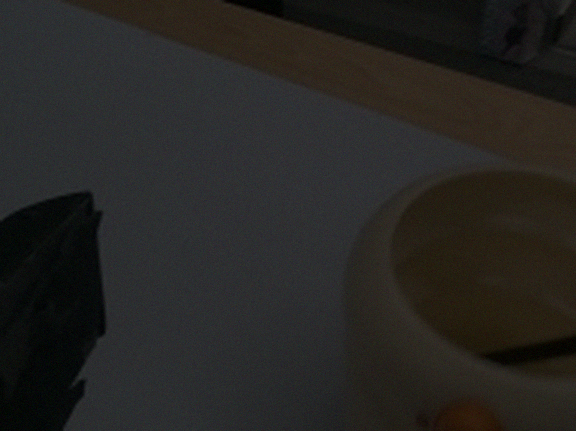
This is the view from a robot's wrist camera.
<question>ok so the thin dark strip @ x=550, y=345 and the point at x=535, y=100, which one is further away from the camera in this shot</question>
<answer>the point at x=535, y=100</answer>
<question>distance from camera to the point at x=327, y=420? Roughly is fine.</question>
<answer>257 millimetres</answer>
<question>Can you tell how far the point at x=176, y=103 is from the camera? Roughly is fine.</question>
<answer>425 millimetres</answer>
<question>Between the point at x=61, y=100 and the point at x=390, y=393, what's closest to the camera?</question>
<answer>the point at x=390, y=393</answer>
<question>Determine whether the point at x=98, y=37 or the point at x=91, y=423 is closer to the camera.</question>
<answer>the point at x=91, y=423</answer>
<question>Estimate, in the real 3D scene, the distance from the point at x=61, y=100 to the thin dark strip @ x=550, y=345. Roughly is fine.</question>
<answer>337 millimetres</answer>
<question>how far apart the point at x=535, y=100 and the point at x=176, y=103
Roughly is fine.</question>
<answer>240 millimetres</answer>
